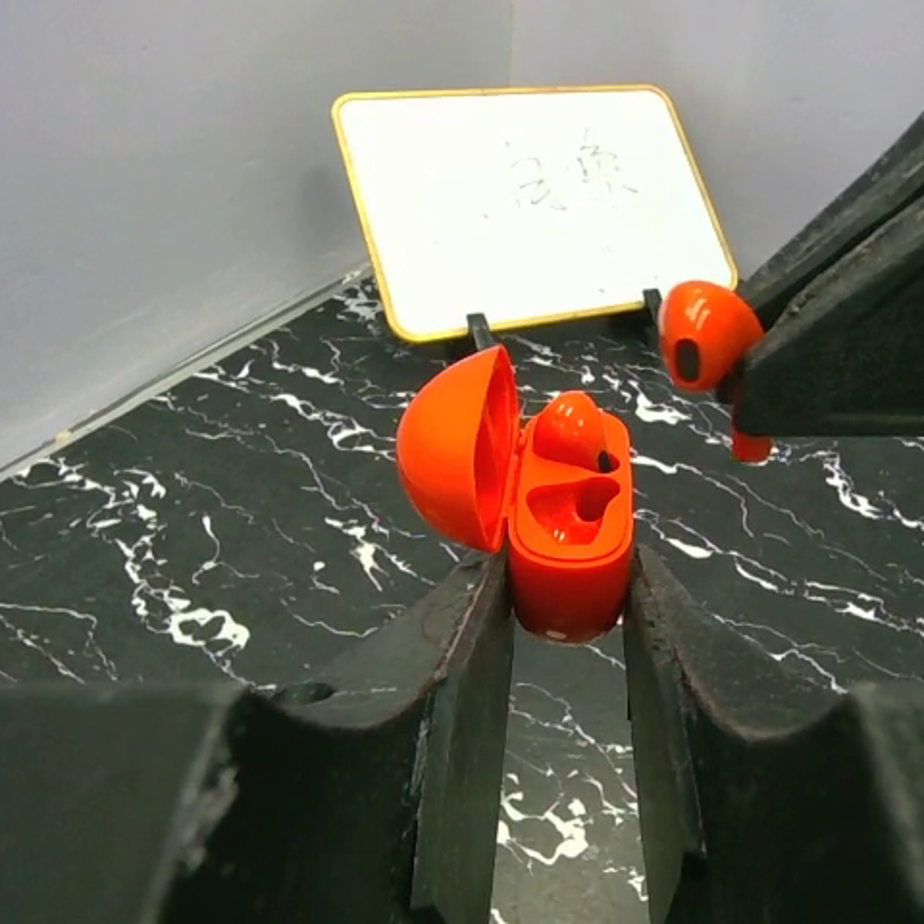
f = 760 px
Set the gripper width for the earbud at [572, 437]: how wide is it? Report lengths in metres.
Answer: 0.013 metres
How far apart are the earbud at [572, 437] and the bright red plastic charging case at [472, 472] in real space, point to point?
(A) 0.017 metres
(B) 0.048 metres
(C) 0.010 metres
(D) 0.029 metres
Answer: D
